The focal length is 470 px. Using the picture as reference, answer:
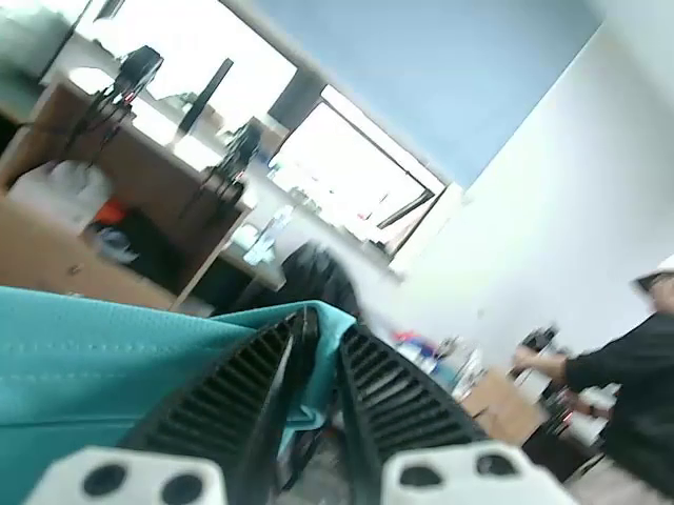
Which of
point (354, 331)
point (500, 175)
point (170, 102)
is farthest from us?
point (500, 175)

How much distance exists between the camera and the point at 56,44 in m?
2.39

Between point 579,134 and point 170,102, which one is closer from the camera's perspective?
point 170,102

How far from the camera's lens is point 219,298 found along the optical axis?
2053 millimetres

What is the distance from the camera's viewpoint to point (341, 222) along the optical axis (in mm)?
2706

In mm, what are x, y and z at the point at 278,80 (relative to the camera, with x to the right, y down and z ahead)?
(-353, -879, 2424)

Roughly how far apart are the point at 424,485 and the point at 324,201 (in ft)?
8.60

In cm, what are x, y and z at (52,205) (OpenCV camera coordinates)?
(-104.0, -16.6, 167.7)

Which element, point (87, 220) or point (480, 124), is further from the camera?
point (480, 124)

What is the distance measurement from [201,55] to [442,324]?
6.702ft

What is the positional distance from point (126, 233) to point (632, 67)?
2.77 m

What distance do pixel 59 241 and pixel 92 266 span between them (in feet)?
0.46

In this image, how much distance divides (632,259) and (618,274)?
0.415 feet

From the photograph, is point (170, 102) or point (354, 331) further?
point (170, 102)

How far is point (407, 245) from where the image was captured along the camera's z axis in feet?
9.18

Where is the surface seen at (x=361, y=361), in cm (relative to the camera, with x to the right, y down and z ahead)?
(0.3, 2.5, 11.0)

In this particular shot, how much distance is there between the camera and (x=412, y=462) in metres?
0.07

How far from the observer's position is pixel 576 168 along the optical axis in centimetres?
283.2

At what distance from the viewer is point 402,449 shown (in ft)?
0.27

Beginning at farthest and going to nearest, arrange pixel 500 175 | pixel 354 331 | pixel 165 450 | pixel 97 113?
pixel 500 175, pixel 97 113, pixel 354 331, pixel 165 450

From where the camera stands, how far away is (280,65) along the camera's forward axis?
2405 millimetres

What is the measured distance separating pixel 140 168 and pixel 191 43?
944 millimetres

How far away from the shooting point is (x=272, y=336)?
11.9 centimetres
